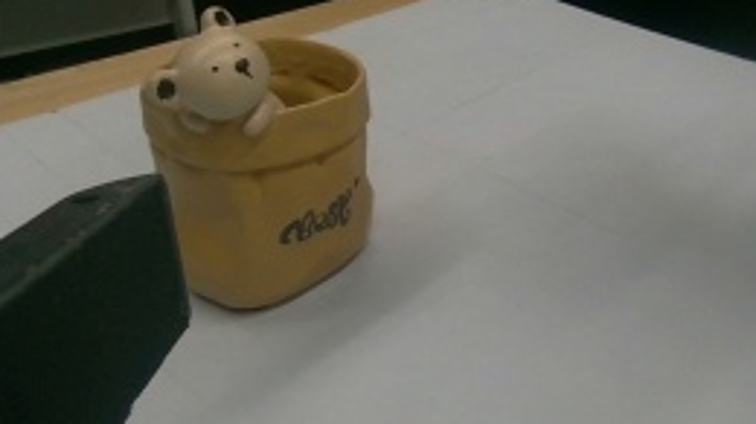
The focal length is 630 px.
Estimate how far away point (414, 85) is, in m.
0.41
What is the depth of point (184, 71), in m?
0.18
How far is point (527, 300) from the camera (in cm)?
25.4
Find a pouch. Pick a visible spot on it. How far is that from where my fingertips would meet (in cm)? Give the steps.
Where the fingertips would meet: pixel (488, 212), depth ≈ 10.8 cm
Pouch: pixel (257, 181), depth ≈ 20.6 cm
Forward = object depth - fingertip depth = 20.6 - 10.8 = 9.8 cm
Right of the fingertips ≈ -7.1 cm
Down from the fingertips ≈ -1.4 cm
Distance = √(forward² + right² + down²) = √(9.8² + (-7.1)² + (-1.4)²) = 12.2 cm
